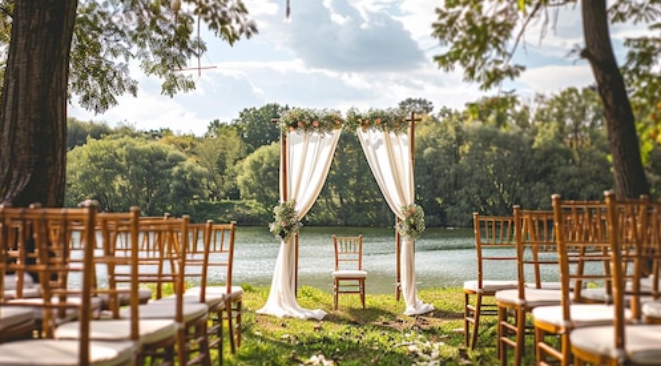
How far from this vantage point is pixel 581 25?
5265 mm

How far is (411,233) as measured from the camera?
7555mm

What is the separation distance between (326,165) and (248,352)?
335 centimetres

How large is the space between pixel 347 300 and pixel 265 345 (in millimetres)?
3627

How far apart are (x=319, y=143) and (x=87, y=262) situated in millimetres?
5582

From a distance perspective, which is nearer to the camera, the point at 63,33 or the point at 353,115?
the point at 63,33

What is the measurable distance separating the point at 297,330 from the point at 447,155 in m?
21.8

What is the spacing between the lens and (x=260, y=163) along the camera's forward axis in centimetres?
3129

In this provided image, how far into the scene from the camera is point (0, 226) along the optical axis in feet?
7.93

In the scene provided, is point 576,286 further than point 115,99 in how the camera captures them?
No

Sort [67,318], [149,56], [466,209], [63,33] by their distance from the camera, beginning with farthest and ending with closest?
[466,209], [149,56], [63,33], [67,318]

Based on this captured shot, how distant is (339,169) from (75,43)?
831 inches

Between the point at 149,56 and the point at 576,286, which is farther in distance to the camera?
the point at 149,56

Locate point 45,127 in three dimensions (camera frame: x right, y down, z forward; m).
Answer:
(-1.99, -0.39, 4.47)

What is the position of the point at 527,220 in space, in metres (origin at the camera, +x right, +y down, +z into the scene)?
(1.29, 0.24, 4.11)

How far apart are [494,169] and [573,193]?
5.94 metres

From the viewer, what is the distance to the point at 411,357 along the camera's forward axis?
182 inches

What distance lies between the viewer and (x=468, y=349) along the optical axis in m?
4.79

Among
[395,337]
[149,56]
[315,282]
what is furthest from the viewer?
[315,282]

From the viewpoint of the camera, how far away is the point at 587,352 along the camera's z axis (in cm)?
241

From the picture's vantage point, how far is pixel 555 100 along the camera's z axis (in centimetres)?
1429

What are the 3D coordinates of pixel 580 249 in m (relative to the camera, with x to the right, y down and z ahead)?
(1.57, 0.42, 3.93)

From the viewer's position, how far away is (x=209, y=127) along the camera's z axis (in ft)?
153
